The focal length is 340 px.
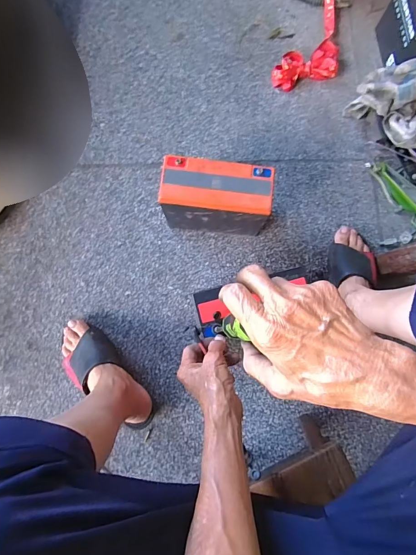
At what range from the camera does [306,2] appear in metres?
0.794

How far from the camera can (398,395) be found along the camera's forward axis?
0.722ft

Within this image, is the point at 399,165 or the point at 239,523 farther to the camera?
the point at 399,165

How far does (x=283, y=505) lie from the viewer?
0.459 metres

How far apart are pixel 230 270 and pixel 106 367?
0.303 metres

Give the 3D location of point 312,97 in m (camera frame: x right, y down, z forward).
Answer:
(0.237, -0.409, 0.759)

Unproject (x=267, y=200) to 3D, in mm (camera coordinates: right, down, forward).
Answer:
(96, -124, 539)

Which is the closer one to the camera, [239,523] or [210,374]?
[239,523]

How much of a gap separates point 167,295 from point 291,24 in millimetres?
700

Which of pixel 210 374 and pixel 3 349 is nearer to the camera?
pixel 210 374

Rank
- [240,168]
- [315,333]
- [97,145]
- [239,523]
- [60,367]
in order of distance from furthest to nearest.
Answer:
[97,145] > [60,367] > [240,168] > [239,523] > [315,333]

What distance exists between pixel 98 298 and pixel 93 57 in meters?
0.543

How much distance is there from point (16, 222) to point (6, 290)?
142 mm

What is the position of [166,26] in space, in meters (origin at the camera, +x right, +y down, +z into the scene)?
(-0.097, -0.583, 0.782)

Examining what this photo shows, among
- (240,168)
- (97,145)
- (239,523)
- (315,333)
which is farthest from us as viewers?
(97,145)

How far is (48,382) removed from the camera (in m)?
0.664

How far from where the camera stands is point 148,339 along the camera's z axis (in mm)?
677

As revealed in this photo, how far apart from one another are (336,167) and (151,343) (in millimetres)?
546

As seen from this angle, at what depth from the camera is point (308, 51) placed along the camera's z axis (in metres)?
0.775

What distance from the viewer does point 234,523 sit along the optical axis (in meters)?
0.303

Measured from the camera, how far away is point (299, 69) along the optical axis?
739 mm

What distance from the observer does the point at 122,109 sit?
0.750m

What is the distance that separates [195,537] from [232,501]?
44 mm
